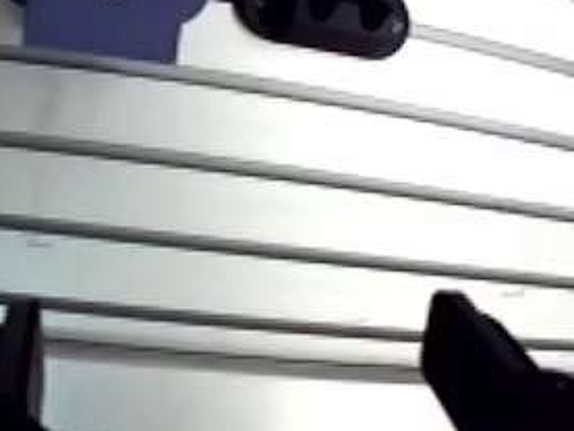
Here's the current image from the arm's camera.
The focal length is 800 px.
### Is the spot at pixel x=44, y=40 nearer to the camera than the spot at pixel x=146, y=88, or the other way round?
I'd say the spot at pixel x=44, y=40.

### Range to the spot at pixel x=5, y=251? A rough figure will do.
Somewhere near 18 in.

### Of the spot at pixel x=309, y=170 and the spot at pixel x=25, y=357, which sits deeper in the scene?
It's the spot at pixel x=309, y=170.

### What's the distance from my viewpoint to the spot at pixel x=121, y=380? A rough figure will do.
Looks like 19 in.

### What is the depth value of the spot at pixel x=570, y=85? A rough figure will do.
About 21 in from the camera.

